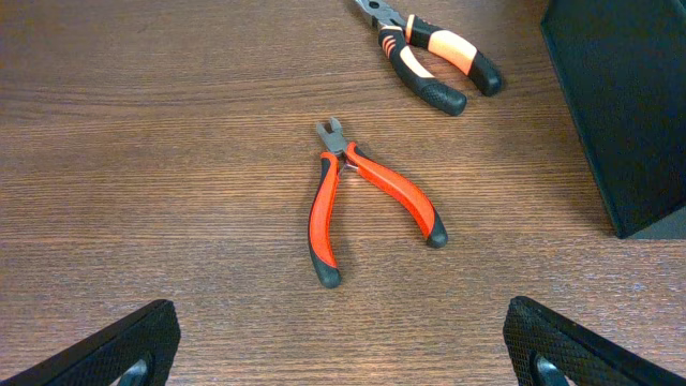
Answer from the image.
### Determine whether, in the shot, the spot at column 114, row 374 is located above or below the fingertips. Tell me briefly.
In the shot, the spot at column 114, row 374 is below the fingertips.

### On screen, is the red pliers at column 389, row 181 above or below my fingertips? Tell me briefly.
The red pliers at column 389, row 181 appears above the fingertips in the image.

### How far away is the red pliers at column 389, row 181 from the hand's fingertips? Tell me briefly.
I'd put it at 4.6 inches.

